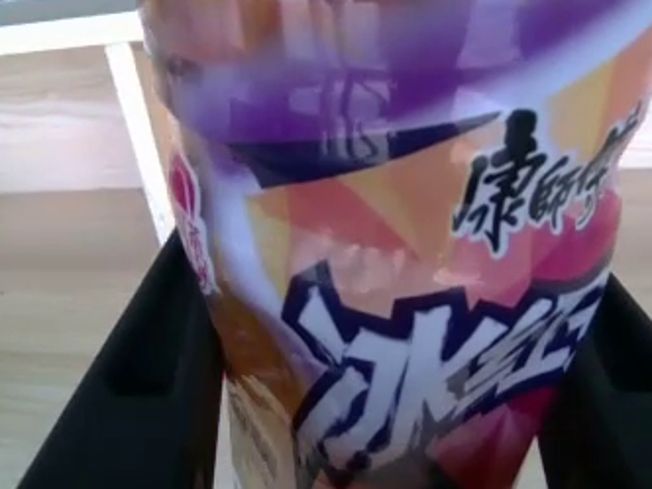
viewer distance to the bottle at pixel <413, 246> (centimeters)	6.9
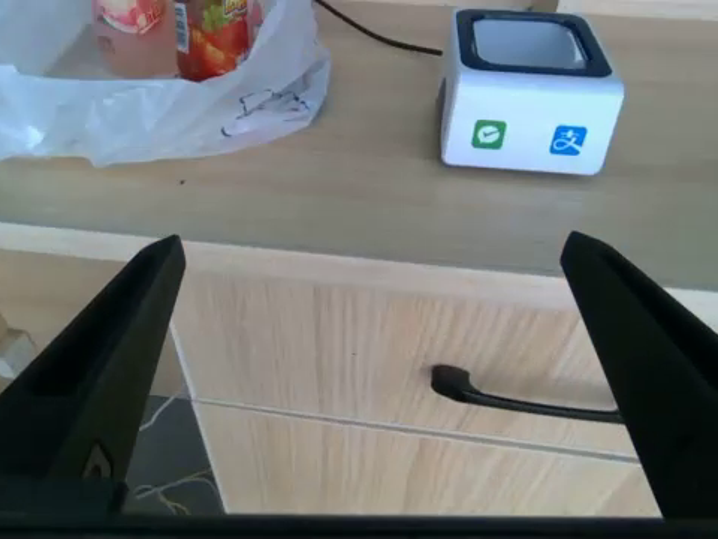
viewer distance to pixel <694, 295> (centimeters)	23.4
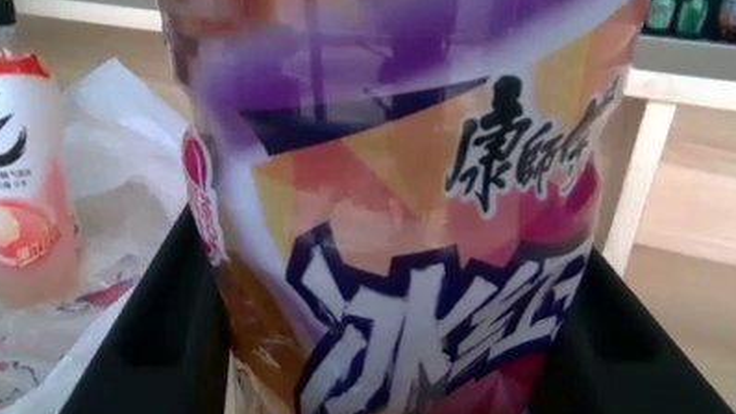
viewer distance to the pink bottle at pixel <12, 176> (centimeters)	35.3
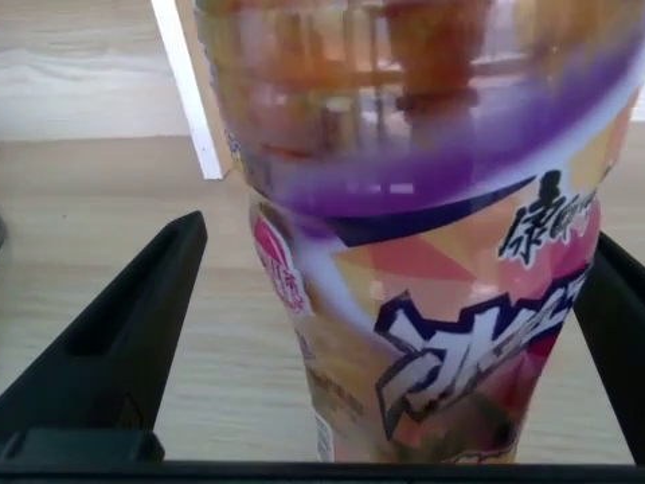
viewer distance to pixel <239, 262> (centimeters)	27.9
